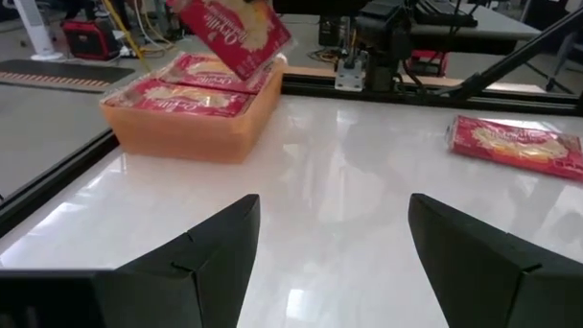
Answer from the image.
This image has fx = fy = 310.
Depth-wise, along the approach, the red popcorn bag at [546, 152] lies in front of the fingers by 28 centimetres.
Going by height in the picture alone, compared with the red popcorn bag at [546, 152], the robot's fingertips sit lower.
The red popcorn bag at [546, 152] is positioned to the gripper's right.
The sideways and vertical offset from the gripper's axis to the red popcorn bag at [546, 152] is 30 centimetres right and 7 centimetres down.
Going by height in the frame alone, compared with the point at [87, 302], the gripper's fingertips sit higher.
